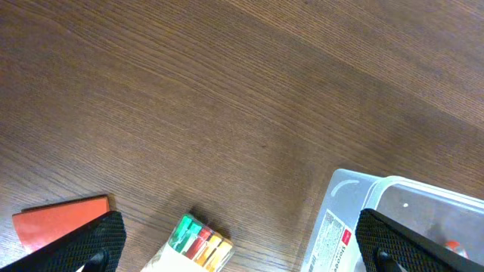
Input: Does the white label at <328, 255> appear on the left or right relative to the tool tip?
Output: From the hand's current position, the white label at <328, 255> is to the right.
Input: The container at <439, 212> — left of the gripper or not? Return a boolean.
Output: false
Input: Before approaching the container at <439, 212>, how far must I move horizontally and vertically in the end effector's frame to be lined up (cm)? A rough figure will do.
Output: The in-plane displacement from the gripper axis to the container at <439, 212> amounts to 26 centimetres right and 15 centimetres down.
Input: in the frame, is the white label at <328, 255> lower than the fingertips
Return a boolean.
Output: True.
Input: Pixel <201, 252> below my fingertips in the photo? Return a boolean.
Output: True.
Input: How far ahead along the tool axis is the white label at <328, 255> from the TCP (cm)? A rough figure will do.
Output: Depth-wise, along the approach, the white label at <328, 255> lies in front of the fingers by 9 centimetres.
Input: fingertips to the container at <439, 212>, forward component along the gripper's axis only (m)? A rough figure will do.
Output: Counting only the direction the gripper points, the container at <439, 212> is ahead of the jaw tips by 0.17 metres.
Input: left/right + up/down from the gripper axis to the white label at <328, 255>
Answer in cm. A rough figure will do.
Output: To center the white label at <328, 255> on the tool axis, the gripper moves 8 centimetres right and 14 centimetres down.
